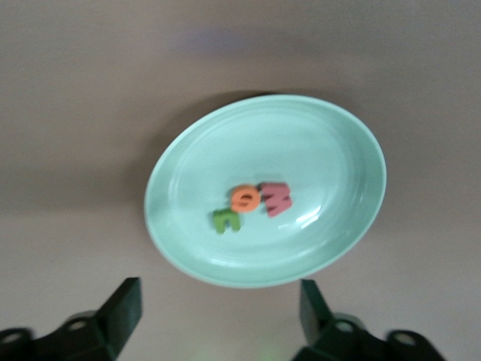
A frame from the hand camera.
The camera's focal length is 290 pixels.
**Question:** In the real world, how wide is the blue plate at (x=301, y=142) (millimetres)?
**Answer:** 191

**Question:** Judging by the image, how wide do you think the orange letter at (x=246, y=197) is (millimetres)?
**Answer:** 25

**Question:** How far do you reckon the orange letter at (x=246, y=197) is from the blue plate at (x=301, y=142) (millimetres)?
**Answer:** 66

